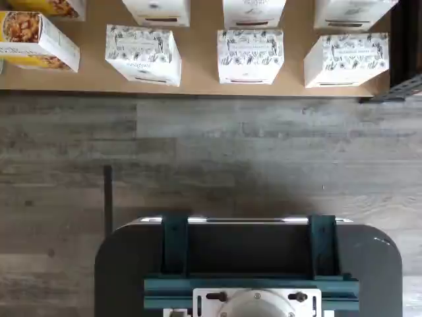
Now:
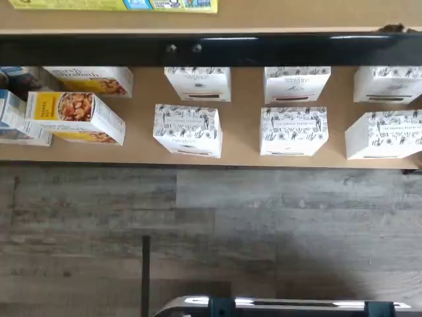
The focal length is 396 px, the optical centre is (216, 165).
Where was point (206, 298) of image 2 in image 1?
[161, 217]
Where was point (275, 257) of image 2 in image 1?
[235, 185]
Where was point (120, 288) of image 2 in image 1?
[83, 216]
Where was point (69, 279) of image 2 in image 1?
[32, 208]
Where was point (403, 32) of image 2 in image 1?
out of view
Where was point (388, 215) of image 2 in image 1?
[342, 143]
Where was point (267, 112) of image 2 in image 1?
[223, 35]
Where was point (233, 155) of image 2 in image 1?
[192, 83]
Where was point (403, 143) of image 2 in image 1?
[355, 67]
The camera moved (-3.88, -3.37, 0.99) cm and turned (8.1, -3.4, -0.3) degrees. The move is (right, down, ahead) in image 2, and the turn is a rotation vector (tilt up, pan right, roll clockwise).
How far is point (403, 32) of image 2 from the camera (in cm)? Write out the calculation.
In image 1: out of view, so can't triangulate
Depth by eye ~ 28.4 cm
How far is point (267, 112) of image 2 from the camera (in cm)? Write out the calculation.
In image 1: (223, 35)
Lens distortion: small
Corrected for the turn = (223, 35) rotated by (-8.1, 3.4, 0.3) degrees = (246, 94)
Shift in x = 246 - 267 = -21 px
Pixels from centre = 246 - 216 = 30 px
Depth = (focal length * move right - pixels from centre * move ahead) / shift = (396 * (-3.88) - 30 * 0.99) / (-21) = (-1536.48 - 29.7) / (-21) = -1566.18 / (-21) = 74.6 cm
